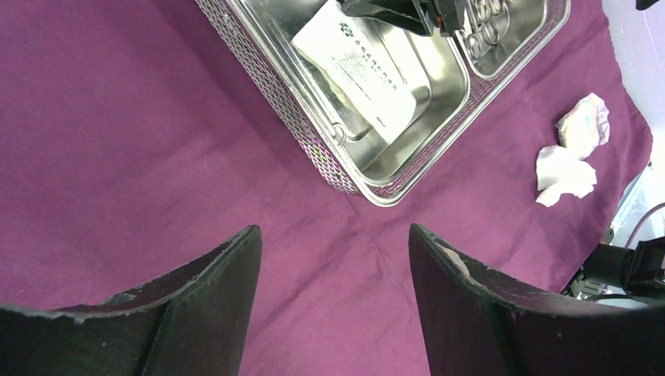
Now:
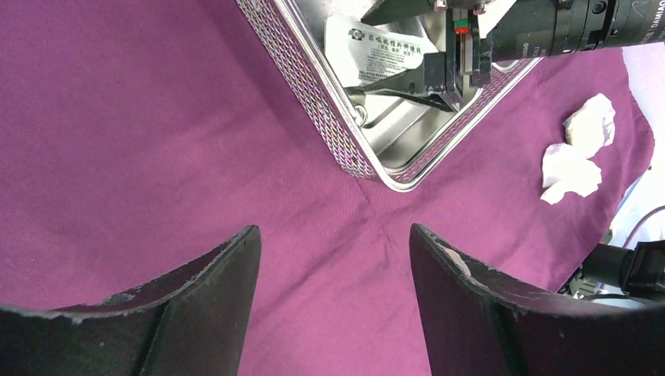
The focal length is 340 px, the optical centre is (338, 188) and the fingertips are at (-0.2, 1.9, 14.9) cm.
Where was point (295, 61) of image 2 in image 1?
[272, 84]
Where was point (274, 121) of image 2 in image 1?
[259, 142]
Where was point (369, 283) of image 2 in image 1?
[362, 295]
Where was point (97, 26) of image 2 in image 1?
[78, 60]
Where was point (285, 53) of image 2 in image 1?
[263, 76]
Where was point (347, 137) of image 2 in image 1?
[328, 155]
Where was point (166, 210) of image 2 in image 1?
[153, 234]
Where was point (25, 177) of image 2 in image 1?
[12, 210]
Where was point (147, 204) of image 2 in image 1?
[133, 229]
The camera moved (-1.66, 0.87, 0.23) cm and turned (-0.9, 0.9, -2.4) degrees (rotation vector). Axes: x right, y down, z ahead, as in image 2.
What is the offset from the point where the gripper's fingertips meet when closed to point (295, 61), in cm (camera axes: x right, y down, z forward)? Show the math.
Same point in image 1: (272, 84)
Lens distortion: small
Corrected for the turn = (272, 84) rotated by (0.9, -0.9, 2.4) degrees = (271, 75)
Shift in x = 271 - 295 = -24 px
Pixels from centre = 271 - 338 = -67 px
Depth = (focal length × move right - pixels from centre × move ahead) / shift = (340 × (-1.66) - (-67) × 0.23) / (-24) = (-564.4 - (-15.41)) / (-24) = -548.99 / (-24) = 22.9 cm
Right of the camera = (x - centre x) × depth / focal length = (295 - 338) × 22.9 / 340 = -2.9 cm
Down from the camera = (y - centre y) × depth / focal length = (61 - 188) × 22.9 / 340 = -8.6 cm
From the fingertips = (right, down, depth) - fingertips = (-2.9, -8.6, 22.9) - (-0.2, 1.9, 14.9) = (-2.7, -10.5, 8.0) cm
Between the fingers? no
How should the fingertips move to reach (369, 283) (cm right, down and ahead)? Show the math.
Same point in image 1: (362, 295)
Lens distortion: small
Corrected for the turn = (362, 295) rotated by (0.9, -0.9, 2.4) degrees = (352, 290)
Shift in x = 352 - 369 = -17 px
Pixels from centre = 352 - 338 = 14 px
Depth = (focal length × move right - pixels from centre × move ahead) / shift = (340 × (-1.66) - 14 × 0.23) / (-17) = (-564.4 - 3.22) / (-17) = -567.62 / (-17) = 33.4 cm
Right of the camera = (x - centre x) × depth / focal length = (369 - 338) × 33.4 / 340 = 3.0 cm
Down from the camera = (y - centre y) × depth / focal length = (283 - 188) × 33.4 / 340 = 9.3 cm
From the fingertips = (right, down, depth) - fingertips = (3.0, 9.3, 33.4) - (-0.2, 1.9, 14.9) = (3.2, 7.4, 18.5) cm
Between the fingers? no
